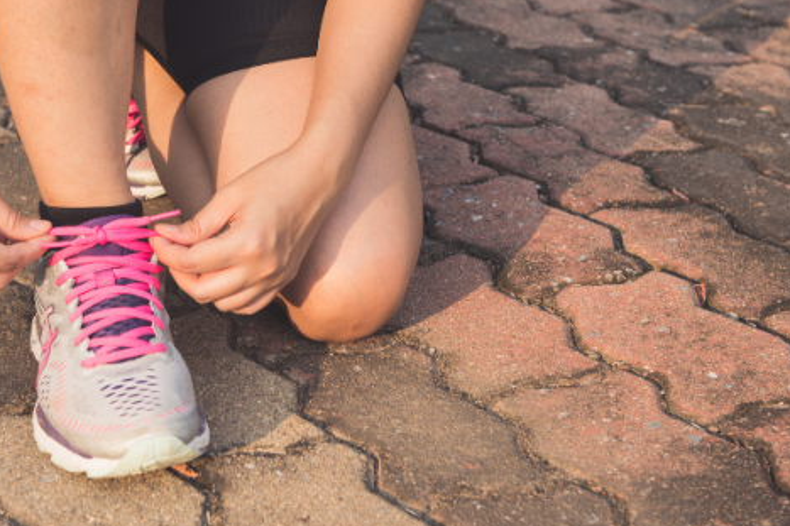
Prompt: Need depth of the running shoe seen at x=109, y=357 from the camera.
(A) 1.020 meters
(B) 0.480 meters
Response: A

